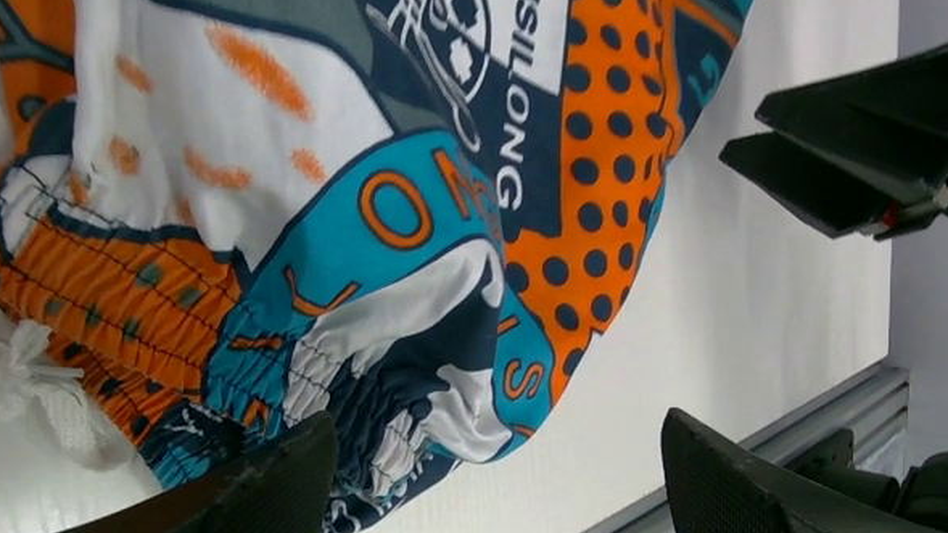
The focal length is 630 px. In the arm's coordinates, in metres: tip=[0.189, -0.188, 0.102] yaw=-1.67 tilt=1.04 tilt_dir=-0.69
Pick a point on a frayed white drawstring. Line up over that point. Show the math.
Frayed white drawstring: pixel (29, 382)
Where the gripper would land: (401, 398)
Gap right in the picture ≈ -0.080 m
Gap up in the picture ≈ 0.009 m
Picture right, in the arm's axes = (cos(yaw), sin(yaw)) = (cos(-1.67), sin(-1.67)) = (-0.099, -0.995)
Picture up, in the arm's axes = (-sin(yaw), cos(yaw)) = (0.995, -0.099)
Move = gap right × picture right + gap up × picture up = -0.080 × (-0.099, -0.995) + 0.009 × (0.995, -0.099) = (0.017, 0.079) m
Goal = tip + move = (0.189, -0.188) + (0.017, 0.079) = (0.206, -0.109) m
Distance to move = √(0.017² + 0.079²) = 0.081 m
Already lined up (within 0.02 m)? 0.081 ≥ 0.02, so no
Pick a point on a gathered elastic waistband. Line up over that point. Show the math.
Gathered elastic waistband: pixel (306, 390)
Where the gripper would land: (401, 398)
Gap right in the picture ≈ -0.027 m
Gap up in the picture ≈ 0.005 m
Picture right, in the arm's axes = (cos(yaw), sin(yaw)) = (cos(-1.67), sin(-1.67)) = (-0.099, -0.995)
Picture up, in the arm's axes = (-sin(yaw), cos(yaw)) = (0.995, -0.099)
Move = gap right × picture right + gap up × picture up = -0.027 × (-0.099, -0.995) + 0.005 × (0.995, -0.099) = (0.008, 0.026) m
Goal = tip + move = (0.189, -0.188) + (0.008, 0.026) = (0.197, -0.162) m
Distance to move = √(0.008² + 0.026²) = 0.027 m
Already lined up (within 0.02 m)? 0.027 ≥ 0.02, so no
